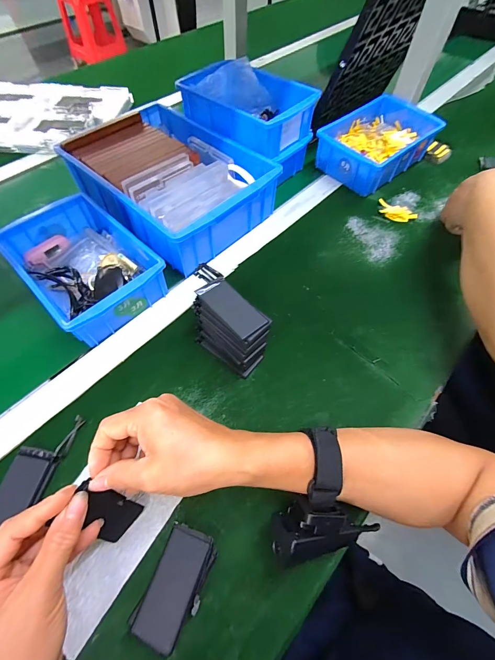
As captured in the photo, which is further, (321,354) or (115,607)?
(321,354)

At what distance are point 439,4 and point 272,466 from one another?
2.252 feet

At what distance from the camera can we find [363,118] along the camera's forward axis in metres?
0.57

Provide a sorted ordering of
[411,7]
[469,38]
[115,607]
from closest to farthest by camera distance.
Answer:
[115,607] → [411,7] → [469,38]

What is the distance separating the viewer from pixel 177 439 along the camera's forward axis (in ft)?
0.71

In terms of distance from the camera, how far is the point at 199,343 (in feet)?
1.24

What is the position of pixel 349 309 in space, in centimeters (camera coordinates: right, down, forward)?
(13.7, -2.8, 40.5)

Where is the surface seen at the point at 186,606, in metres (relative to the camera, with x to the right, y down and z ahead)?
(-0.049, 0.219, 0.239)

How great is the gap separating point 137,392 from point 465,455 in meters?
0.32

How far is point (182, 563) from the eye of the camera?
253mm

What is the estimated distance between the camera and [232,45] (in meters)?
0.73

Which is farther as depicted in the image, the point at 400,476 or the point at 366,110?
the point at 366,110

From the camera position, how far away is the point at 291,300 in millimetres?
411

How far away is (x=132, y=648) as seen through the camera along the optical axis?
9.31 inches

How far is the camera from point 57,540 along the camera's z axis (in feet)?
0.69

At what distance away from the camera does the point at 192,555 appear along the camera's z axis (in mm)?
255

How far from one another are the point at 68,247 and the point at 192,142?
0.861ft

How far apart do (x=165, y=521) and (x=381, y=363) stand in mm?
288

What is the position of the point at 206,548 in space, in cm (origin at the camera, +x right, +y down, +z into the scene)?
(-3.5, 18.9, 26.0)

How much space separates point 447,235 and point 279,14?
0.77 m

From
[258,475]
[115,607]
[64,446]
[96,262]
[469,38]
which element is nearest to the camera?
[258,475]

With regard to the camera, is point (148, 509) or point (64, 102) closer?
point (148, 509)

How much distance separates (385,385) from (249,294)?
0.20 metres
